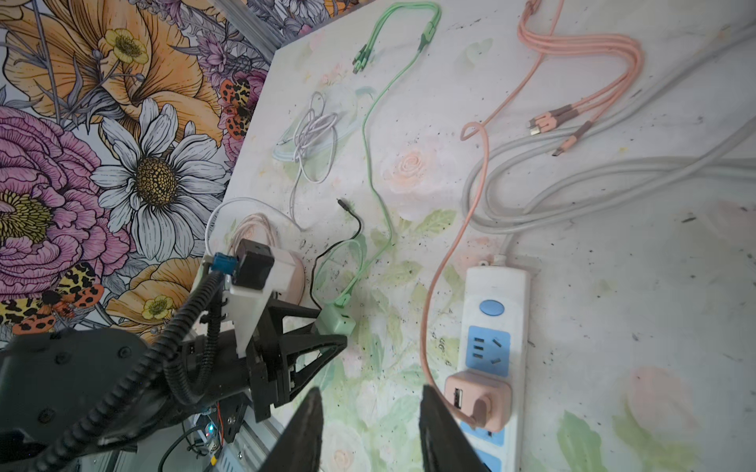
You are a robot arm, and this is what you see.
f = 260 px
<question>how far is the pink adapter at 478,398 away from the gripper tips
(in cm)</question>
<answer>That's about 11.6cm.</answer>
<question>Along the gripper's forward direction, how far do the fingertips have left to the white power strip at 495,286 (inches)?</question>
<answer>5.3in.</answer>
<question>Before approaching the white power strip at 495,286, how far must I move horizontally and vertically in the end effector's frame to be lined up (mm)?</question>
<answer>Go 114mm right and 47mm down.</answer>
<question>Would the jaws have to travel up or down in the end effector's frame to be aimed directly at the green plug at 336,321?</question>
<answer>It's down in the gripper's frame.</answer>
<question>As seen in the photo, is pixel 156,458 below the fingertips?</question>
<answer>Yes.</answer>
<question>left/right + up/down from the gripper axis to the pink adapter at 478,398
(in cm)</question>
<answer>It's 7.3cm right and 7.3cm down.</answer>
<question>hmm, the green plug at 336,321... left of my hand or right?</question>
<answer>Left for the green plug at 336,321.</answer>
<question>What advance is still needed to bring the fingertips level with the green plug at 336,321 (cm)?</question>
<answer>16.4cm.</answer>
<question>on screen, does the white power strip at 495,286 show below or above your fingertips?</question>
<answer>In the image, the white power strip at 495,286 is above the fingertips.</answer>
